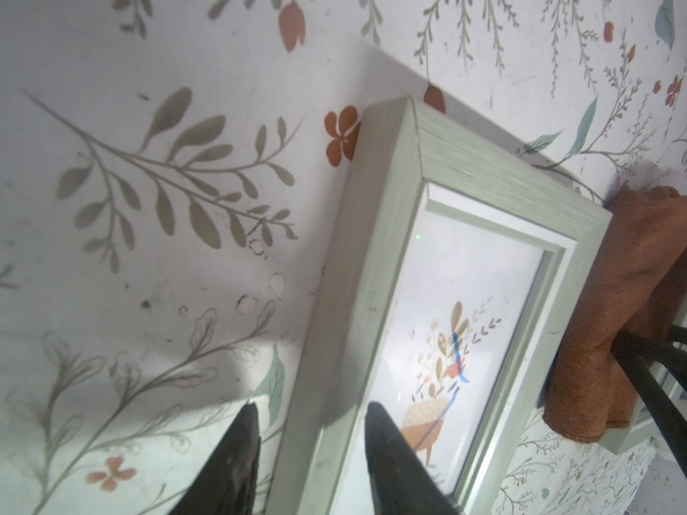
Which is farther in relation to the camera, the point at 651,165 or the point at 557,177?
the point at 651,165

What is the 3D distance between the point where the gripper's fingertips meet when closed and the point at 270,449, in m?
0.025

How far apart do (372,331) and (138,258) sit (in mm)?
69

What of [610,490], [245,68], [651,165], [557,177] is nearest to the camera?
[245,68]

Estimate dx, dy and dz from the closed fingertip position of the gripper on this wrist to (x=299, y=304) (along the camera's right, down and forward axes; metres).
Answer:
(-0.007, -0.035, 0.001)

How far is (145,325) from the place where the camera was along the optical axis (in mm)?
76

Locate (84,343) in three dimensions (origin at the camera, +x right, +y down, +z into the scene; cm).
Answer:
(-6.7, 2.1, 7.0)

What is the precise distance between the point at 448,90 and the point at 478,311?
89 mm

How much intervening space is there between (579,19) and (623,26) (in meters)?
0.034

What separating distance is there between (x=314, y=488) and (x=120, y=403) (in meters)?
0.063

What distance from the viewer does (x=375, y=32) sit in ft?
0.282

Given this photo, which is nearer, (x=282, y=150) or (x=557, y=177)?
(x=282, y=150)

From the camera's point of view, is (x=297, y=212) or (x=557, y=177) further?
(x=557, y=177)

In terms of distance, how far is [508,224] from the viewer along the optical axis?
0.388 ft

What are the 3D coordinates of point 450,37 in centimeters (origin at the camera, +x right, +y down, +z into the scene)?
(3.5, -6.9, 9.9)

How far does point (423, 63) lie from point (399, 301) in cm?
7.7

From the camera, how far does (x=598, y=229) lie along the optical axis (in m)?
0.165

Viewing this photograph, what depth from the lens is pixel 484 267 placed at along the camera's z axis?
13.2cm

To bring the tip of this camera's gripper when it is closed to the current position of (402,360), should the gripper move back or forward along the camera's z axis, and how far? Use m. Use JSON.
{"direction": "forward", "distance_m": 0.024}

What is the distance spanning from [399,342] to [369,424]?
0.112ft

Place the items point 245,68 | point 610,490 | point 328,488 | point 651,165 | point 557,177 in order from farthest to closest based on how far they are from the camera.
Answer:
1. point 610,490
2. point 651,165
3. point 557,177
4. point 328,488
5. point 245,68

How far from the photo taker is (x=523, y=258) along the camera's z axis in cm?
14.6

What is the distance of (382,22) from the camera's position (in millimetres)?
86

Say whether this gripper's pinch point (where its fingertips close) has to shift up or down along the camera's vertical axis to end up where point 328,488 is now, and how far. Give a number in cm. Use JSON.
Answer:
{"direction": "down", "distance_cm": 2.2}

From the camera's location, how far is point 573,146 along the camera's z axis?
0.148m

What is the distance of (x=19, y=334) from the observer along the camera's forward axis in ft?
0.205

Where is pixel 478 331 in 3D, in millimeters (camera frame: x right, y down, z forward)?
(63, 33, 142)
